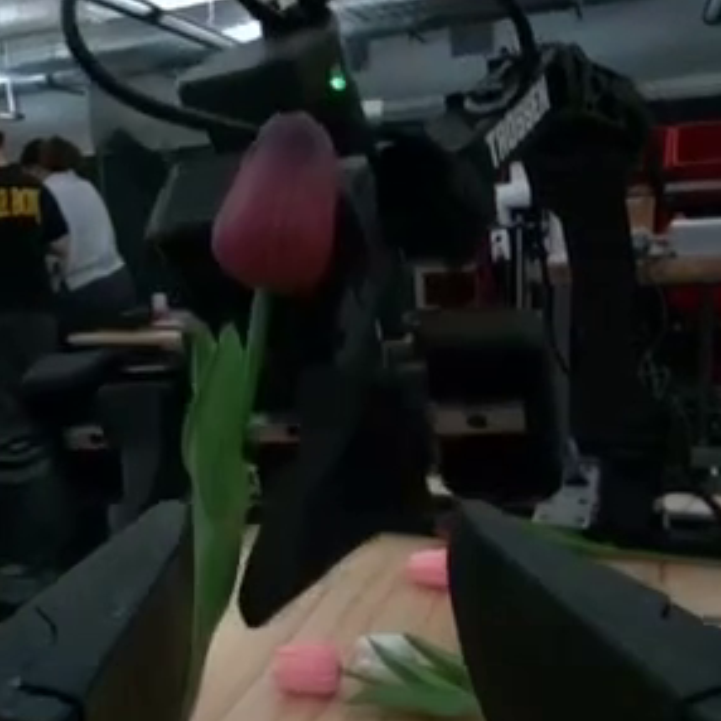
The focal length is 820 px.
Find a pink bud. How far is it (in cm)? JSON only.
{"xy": [278, 207], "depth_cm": 23.8}
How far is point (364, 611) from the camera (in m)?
0.65
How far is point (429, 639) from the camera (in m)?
0.59
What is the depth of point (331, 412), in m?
0.24
